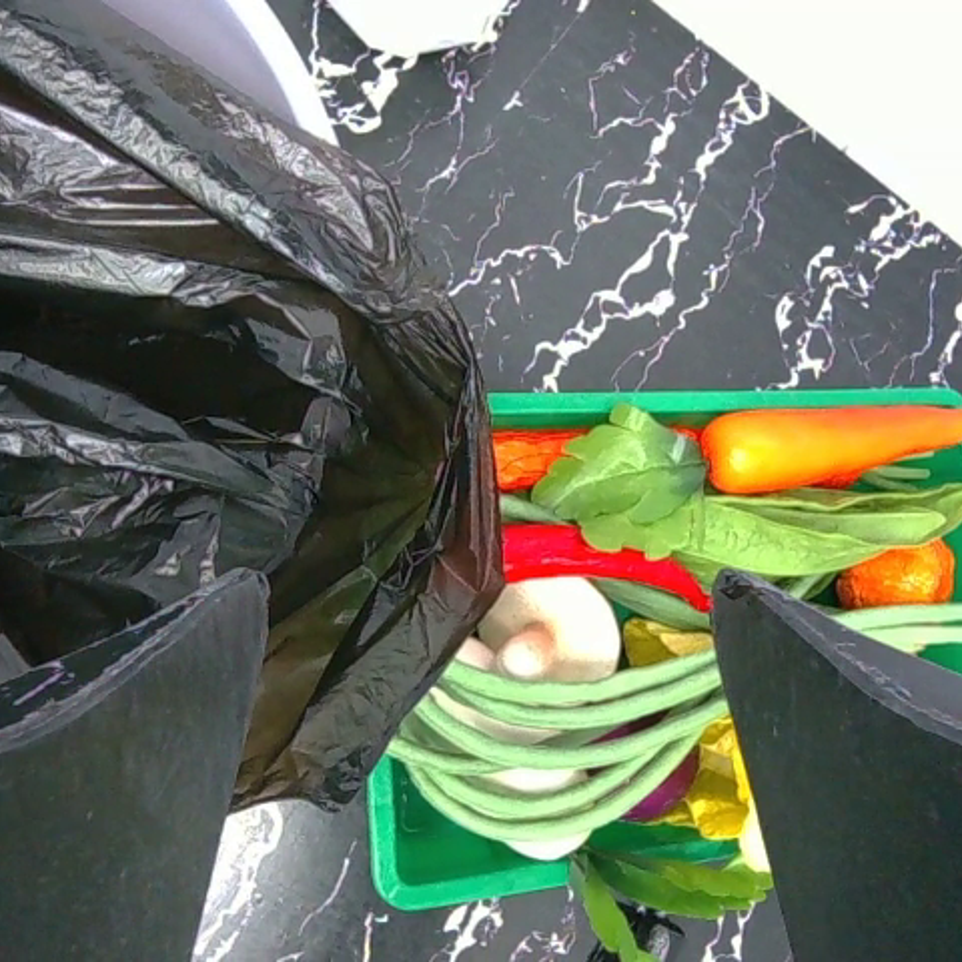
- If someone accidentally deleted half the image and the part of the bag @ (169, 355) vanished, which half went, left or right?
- Left
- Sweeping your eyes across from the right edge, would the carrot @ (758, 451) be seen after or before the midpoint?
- Before
